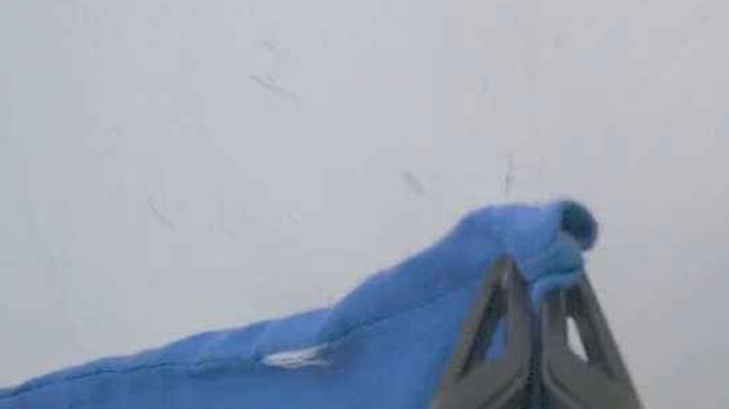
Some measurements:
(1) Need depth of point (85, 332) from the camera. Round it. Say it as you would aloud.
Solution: sixty-five centimetres
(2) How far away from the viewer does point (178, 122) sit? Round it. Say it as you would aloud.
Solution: fifty centimetres
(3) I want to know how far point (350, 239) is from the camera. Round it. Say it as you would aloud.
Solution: forty-eight centimetres
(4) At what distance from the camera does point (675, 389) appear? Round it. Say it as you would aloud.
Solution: forty-one centimetres
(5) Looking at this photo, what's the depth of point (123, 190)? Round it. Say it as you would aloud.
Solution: fifty-five centimetres
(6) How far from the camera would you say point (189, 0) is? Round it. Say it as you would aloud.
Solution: forty-five centimetres
